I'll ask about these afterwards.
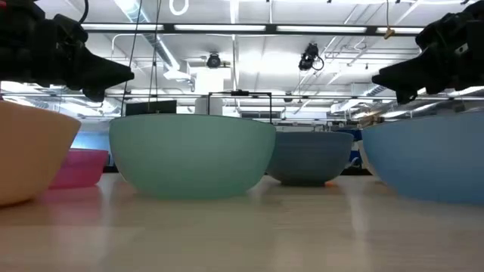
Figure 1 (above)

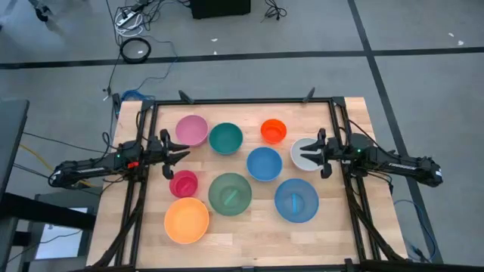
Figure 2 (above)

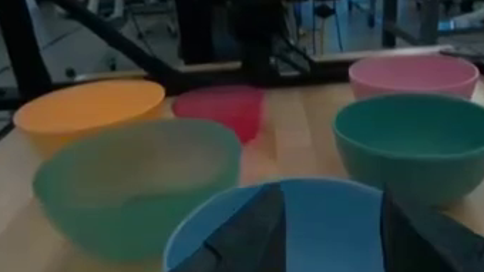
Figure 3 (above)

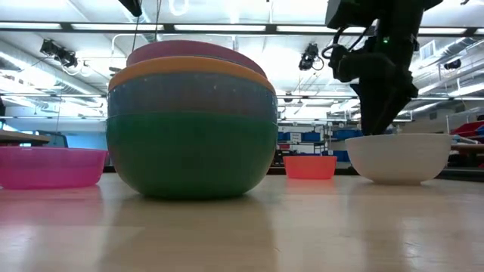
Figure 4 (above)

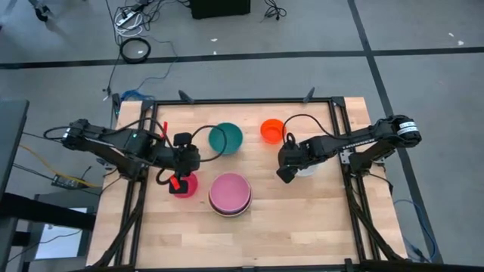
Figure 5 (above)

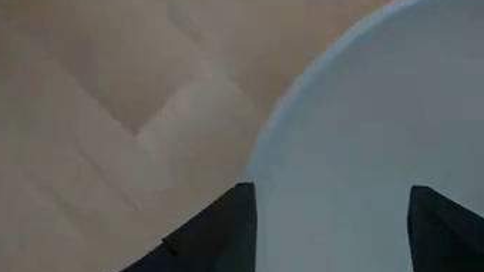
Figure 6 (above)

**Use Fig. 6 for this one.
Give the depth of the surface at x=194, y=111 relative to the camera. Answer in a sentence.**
Looking through the camera, the surface at x=194, y=111 is about 184 millimetres away.

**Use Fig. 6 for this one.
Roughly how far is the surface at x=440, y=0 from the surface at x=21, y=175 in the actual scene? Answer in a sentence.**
The estimated distance from the surface at x=21, y=175 to the surface at x=440, y=0 is 174 millimetres.

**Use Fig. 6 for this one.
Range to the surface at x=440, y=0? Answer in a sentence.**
Along the camera's viewing axis, the surface at x=440, y=0 is 158 millimetres out.

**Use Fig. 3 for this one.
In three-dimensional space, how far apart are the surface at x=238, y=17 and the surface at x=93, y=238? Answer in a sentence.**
Between the surface at x=238, y=17 and the surface at x=93, y=238, the distance is 453 millimetres.

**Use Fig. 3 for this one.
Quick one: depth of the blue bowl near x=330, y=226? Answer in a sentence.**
The distance from the camera to the blue bowl near x=330, y=226 comes out to 319 millimetres.

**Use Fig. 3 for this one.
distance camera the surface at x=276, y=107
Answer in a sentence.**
The surface at x=276, y=107 sits 668 millimetres from the camera.

